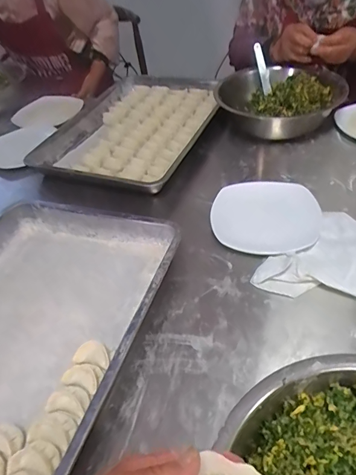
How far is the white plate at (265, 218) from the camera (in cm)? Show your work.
Opposite edges: (210, 218), (321, 218)
Physical span ≈ 19.3 cm
Span in pixels = 321 - 210 = 111 px
Focal length ≈ 380 px
Distance = focal length · physical span / span in pixels = 380 · 19.3 / 111 = 66.1 cm
